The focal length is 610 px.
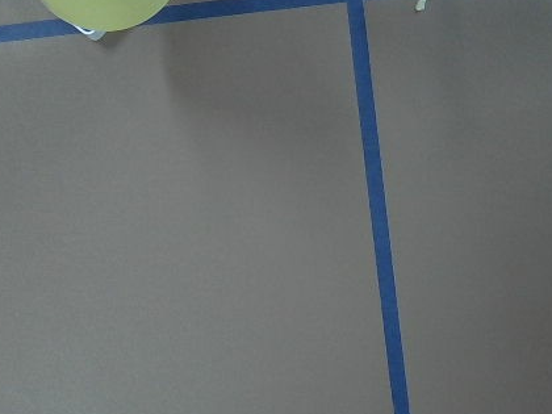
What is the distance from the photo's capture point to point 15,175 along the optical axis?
36.9 cm

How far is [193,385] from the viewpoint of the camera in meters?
0.372

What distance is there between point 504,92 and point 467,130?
0.105 ft

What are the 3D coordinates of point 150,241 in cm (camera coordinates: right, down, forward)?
(-7.6, 2.1, 37.1)

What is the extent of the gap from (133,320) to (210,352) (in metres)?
0.051

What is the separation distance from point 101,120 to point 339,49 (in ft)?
0.490

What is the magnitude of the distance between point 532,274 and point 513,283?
0.52 inches

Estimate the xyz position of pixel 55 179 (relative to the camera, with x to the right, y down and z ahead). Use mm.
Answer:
(-133, -17, 369)

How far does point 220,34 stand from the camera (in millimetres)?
369

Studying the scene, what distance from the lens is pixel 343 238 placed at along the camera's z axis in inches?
14.63

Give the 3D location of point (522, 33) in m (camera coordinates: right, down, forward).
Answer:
(0.149, -0.105, 0.370)

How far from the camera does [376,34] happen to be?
14.56 inches

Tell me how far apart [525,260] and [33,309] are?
30.1 centimetres

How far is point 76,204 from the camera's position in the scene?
0.370 metres

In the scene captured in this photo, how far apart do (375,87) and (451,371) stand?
0.180 metres

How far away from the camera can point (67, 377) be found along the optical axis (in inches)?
14.63

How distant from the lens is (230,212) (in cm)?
37.1

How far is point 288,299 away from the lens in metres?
0.372
